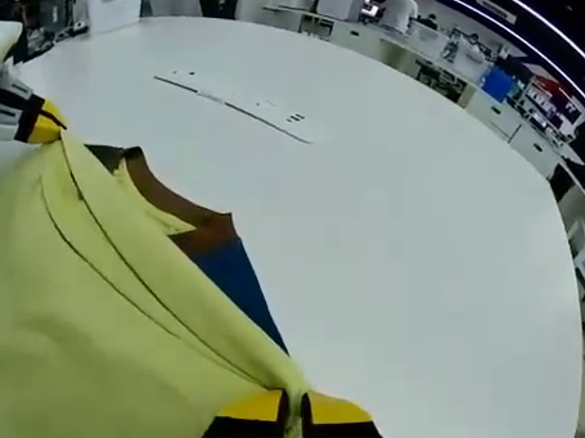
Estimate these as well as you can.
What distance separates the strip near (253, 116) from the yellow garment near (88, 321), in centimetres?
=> 25 centimetres or so.
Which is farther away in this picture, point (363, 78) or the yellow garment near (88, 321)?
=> Farther: point (363, 78)
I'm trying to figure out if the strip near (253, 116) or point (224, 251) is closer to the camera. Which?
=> Point (224, 251) is the nearer one.
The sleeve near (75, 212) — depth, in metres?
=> Around 0.15 metres.
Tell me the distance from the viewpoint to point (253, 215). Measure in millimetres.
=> Estimated at 186 millimetres.
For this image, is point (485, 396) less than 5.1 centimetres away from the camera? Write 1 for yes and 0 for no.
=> 0
